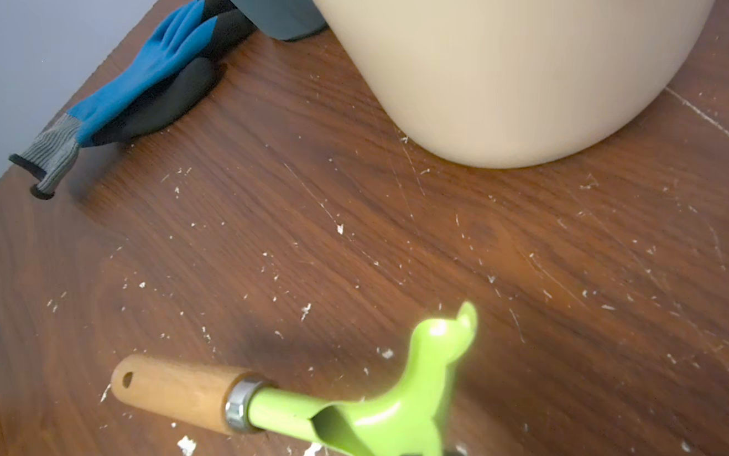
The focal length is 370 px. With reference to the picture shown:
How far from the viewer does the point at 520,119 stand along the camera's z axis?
158 mm

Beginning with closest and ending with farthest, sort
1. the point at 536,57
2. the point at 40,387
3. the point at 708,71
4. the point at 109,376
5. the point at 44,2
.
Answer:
the point at 536,57 < the point at 708,71 < the point at 109,376 < the point at 40,387 < the point at 44,2

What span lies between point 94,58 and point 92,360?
0.416 m

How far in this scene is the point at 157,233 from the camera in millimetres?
322

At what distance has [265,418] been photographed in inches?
5.22

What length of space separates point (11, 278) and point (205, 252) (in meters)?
0.233

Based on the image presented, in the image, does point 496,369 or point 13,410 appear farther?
point 13,410

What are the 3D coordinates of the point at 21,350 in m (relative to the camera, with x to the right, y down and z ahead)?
(-0.268, 0.092, 0.327)

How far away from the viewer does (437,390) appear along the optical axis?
0.109 meters

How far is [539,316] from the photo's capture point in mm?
160

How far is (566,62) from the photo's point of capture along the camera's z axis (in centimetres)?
13.0

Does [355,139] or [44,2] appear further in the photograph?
[44,2]

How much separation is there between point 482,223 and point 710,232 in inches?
3.95

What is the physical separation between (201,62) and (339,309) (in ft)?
0.931

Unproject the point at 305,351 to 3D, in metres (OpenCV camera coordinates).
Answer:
(-0.031, 0.065, 0.209)

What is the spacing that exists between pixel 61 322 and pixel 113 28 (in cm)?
38.8

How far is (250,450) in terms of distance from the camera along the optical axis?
0.196 meters

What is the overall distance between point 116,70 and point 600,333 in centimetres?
58.8

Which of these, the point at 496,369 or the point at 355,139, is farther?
the point at 355,139

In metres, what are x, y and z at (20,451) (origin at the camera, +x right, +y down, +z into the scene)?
(-0.230, 0.143, 0.274)

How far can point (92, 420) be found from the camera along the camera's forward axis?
0.258 metres

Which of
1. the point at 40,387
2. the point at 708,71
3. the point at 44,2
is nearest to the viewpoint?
the point at 708,71

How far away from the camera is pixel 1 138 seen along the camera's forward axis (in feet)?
1.724
